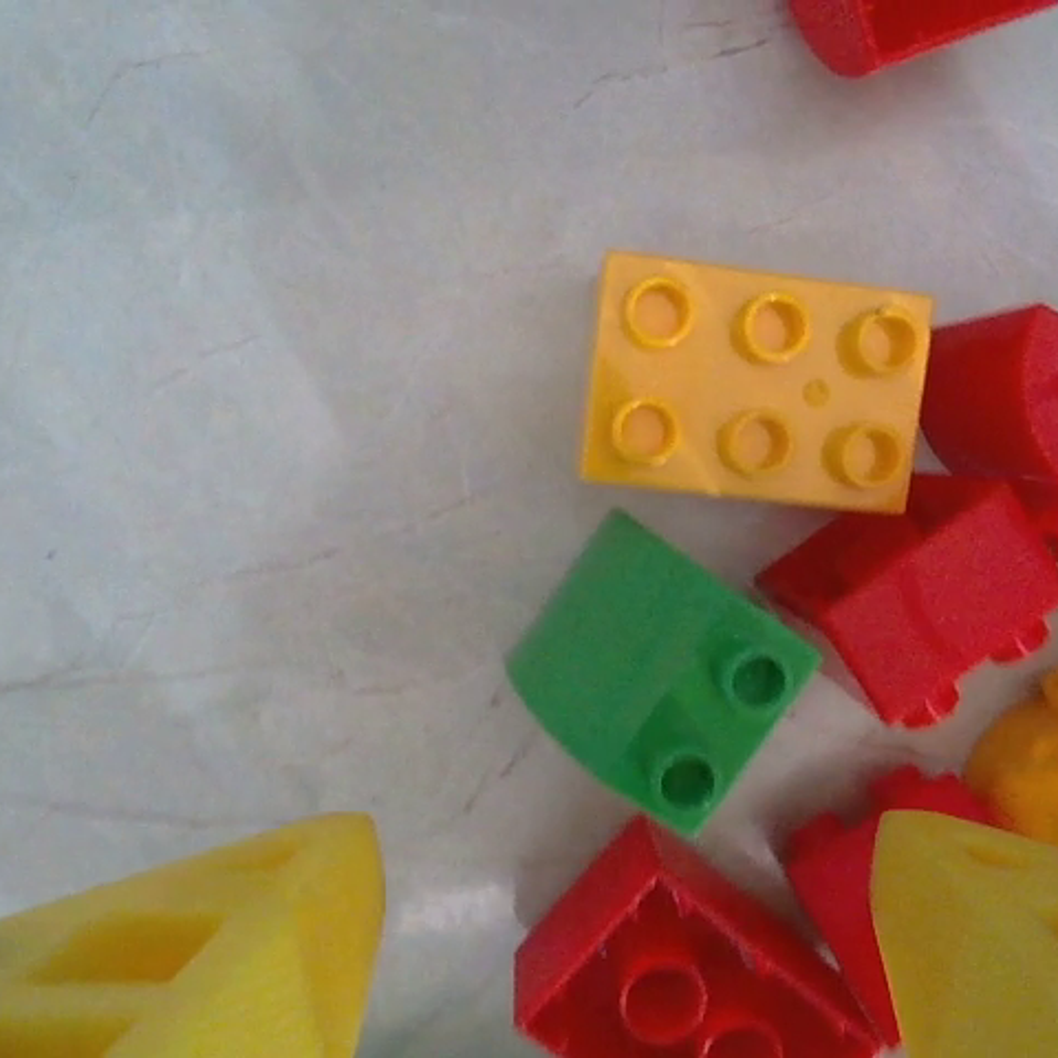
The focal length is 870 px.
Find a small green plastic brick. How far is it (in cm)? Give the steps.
Position in the image: (655, 673)
Edges: (586, 766), (718, 582)
Size in pixels = √((718 - 586)² + (766 - 582)²) = 226 px
Real size ≈ 3.0 cm
Depth = focal length · real size / size in pixels = 870 · 3.0 / 226 = 11.5 cm
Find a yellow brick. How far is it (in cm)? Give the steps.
Position in the image: (737, 384)
Edges: (593, 365), (917, 405)
Size in pixels = √((917 - 593)² + (405 - 365)²) = 326 px
Real size ≈ 4.7 cm
Depth = focal length · real size / size in pixels = 870 · 4.7 / 326 = 12.5 cm
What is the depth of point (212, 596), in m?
0.134
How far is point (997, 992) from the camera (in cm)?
6.5
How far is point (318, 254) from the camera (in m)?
0.130
